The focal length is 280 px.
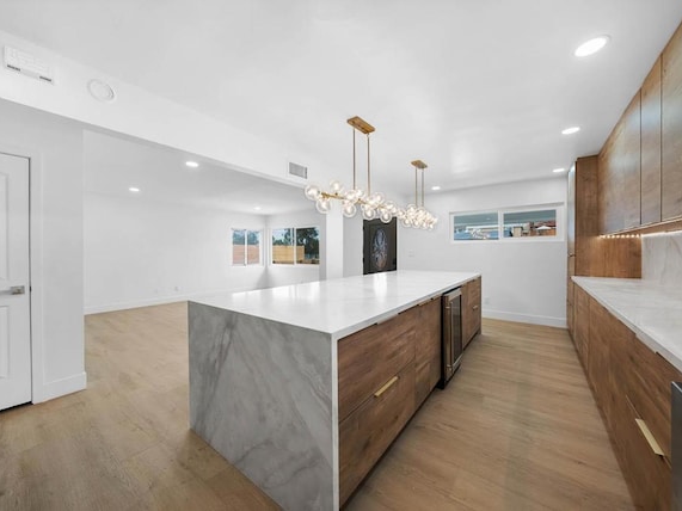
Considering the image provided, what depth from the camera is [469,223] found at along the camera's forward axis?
5193mm

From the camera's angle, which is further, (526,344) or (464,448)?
(526,344)

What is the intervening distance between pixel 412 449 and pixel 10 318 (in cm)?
301

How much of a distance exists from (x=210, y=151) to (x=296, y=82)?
112 centimetres

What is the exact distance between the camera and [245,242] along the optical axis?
8550mm

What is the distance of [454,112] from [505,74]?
0.56m

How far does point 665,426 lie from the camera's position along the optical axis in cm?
87

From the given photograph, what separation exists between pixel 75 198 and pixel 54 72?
962 millimetres

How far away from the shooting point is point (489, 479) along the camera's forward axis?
1412 mm

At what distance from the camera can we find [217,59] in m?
1.82

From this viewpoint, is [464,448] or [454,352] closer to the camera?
[464,448]

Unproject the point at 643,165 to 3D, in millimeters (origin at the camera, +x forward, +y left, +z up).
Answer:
(1809, -2063, 614)

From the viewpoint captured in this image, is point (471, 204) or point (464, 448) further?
point (471, 204)

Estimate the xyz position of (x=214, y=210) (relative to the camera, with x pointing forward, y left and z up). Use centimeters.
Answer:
(762, 342, 122)

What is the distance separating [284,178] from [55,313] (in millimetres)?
2394

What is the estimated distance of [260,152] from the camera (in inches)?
120

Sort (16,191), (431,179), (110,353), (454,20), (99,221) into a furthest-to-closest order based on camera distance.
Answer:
(99,221), (431,179), (110,353), (16,191), (454,20)

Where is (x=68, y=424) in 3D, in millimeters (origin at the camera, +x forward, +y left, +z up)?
(1957, 1868, -1164)

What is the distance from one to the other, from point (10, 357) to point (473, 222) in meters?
5.99

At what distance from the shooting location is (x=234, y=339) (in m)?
1.50

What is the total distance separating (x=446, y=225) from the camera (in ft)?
17.5

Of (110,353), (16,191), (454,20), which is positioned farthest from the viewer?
(110,353)

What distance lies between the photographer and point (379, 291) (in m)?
2.12
